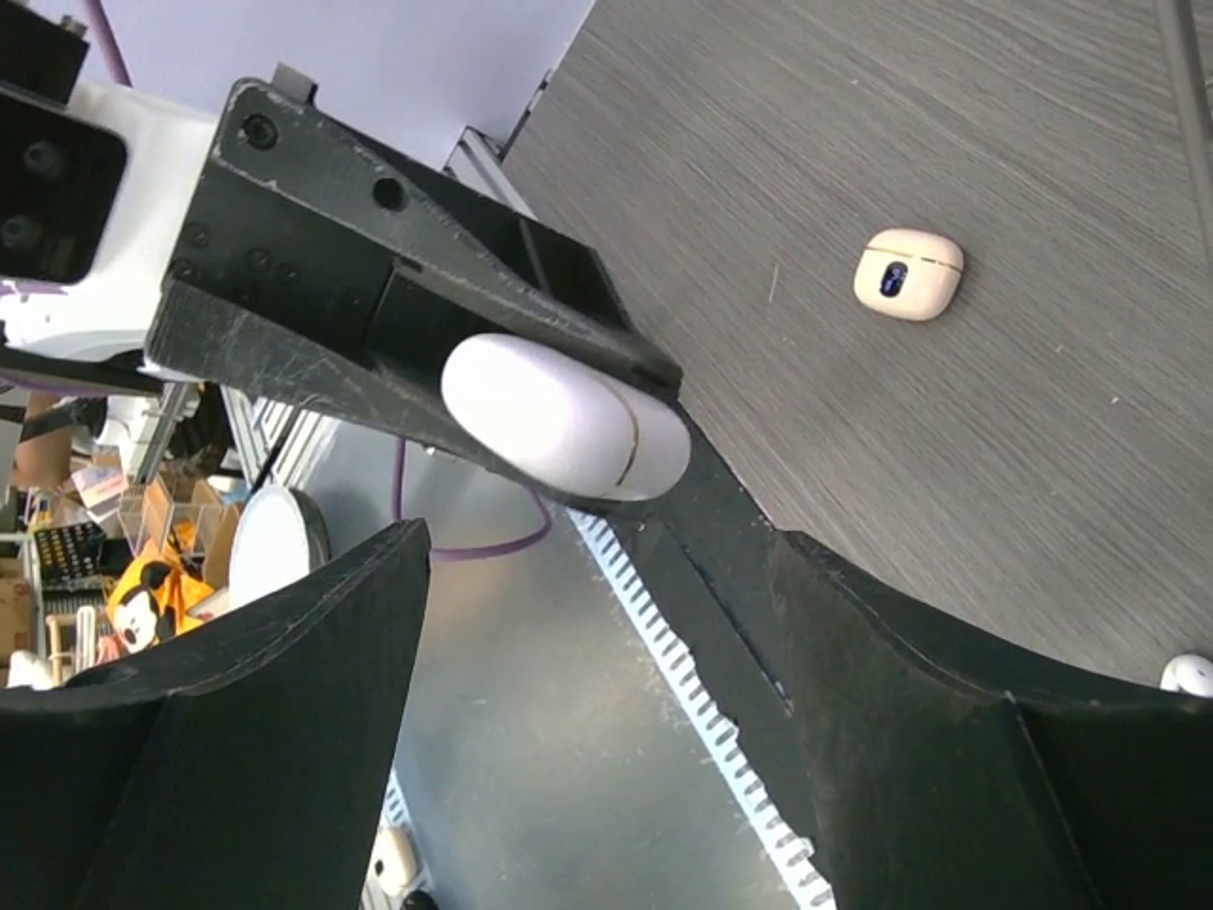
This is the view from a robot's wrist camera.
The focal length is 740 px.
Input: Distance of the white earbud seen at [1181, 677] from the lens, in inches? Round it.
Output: around 12 in
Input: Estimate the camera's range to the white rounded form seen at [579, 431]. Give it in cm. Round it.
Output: around 14 cm
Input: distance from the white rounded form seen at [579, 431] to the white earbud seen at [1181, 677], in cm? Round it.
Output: around 30 cm
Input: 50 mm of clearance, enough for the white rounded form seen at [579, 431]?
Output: yes
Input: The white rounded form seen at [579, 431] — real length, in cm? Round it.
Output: around 6 cm
